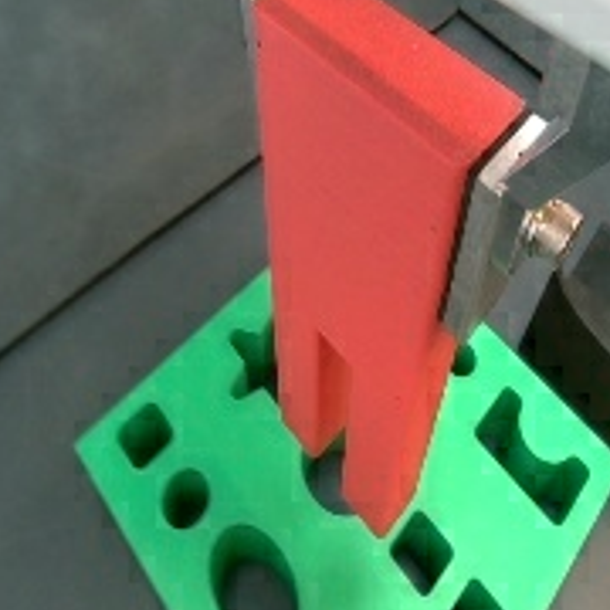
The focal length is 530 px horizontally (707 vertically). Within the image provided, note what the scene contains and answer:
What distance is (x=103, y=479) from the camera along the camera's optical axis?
0.294 m

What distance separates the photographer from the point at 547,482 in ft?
1.043

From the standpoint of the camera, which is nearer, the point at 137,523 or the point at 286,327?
the point at 286,327

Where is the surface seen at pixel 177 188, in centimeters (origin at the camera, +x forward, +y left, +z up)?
(44.2, 10.4, 7.2)

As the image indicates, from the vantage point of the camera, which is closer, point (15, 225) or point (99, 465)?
point (99, 465)

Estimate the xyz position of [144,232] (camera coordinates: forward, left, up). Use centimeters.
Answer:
(43.0, 12.7, 4.3)

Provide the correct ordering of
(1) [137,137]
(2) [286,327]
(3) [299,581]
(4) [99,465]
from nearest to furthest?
1. (2) [286,327]
2. (3) [299,581]
3. (4) [99,465]
4. (1) [137,137]

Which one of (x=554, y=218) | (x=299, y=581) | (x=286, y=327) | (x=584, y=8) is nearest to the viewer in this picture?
(x=584, y=8)

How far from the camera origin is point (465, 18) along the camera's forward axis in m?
0.594

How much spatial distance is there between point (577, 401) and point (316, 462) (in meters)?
0.187

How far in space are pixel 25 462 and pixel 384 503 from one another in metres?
0.263

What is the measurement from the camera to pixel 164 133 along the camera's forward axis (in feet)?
1.419

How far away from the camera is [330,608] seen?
0.865ft

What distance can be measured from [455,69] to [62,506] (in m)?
0.320

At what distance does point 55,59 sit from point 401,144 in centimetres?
36.1

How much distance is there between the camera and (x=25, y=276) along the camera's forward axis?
0.388m

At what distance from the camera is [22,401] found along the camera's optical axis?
37.2 centimetres

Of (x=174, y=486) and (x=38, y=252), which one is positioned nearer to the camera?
(x=174, y=486)

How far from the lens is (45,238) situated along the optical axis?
39.4 cm

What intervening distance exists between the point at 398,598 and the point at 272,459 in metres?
0.087

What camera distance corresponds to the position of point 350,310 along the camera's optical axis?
0.153 m

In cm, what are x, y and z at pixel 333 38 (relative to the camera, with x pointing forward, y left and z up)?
(11.9, -0.7, 4.5)

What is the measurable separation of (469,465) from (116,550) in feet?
0.703
